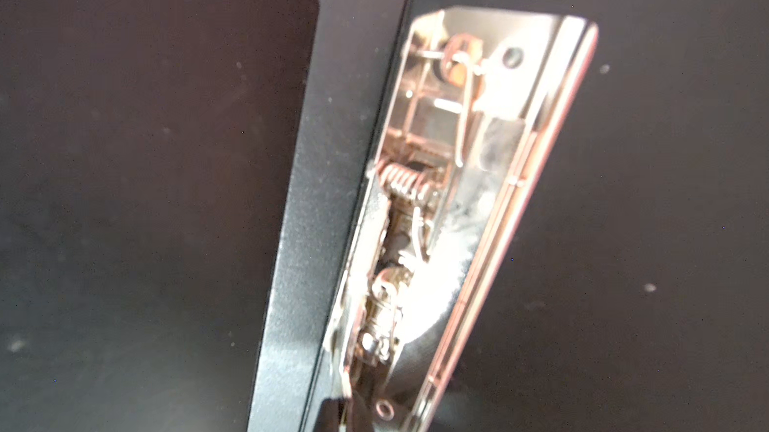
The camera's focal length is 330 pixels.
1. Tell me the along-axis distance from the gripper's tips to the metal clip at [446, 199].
0.9 cm.
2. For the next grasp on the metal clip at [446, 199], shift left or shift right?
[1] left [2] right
[2]
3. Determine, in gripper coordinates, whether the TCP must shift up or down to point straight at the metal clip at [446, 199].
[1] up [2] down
[1]
